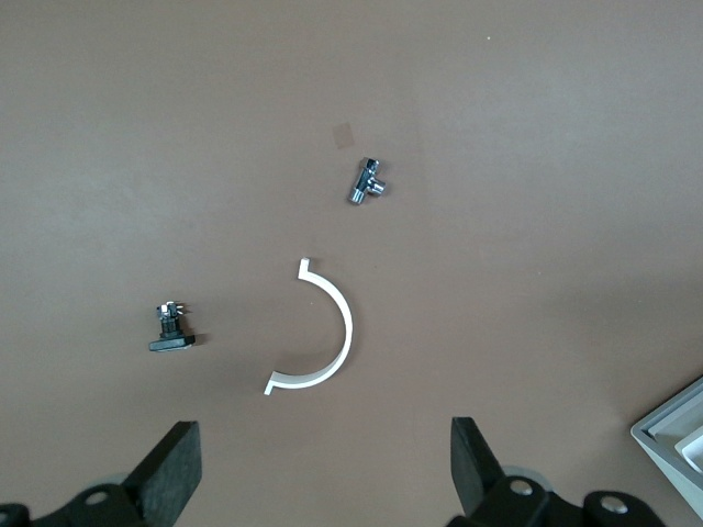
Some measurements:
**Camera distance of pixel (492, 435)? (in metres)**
0.60 m.

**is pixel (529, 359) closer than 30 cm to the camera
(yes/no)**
No.

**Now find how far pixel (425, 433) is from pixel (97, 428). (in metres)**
0.48 m.

